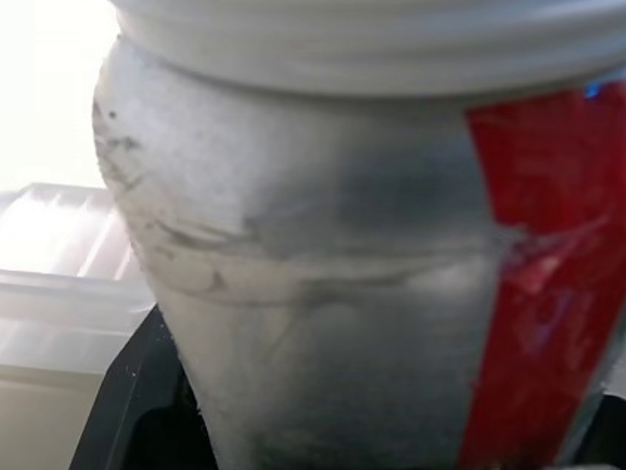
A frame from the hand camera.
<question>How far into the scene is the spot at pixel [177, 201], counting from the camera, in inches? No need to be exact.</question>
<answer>2 in</answer>
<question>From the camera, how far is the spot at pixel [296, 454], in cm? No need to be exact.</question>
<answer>7 cm</answer>
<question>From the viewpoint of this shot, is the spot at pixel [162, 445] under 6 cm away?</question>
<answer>no</answer>
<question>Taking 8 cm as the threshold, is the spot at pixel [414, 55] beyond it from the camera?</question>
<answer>no</answer>
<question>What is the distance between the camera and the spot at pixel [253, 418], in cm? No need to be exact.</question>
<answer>7 cm</answer>
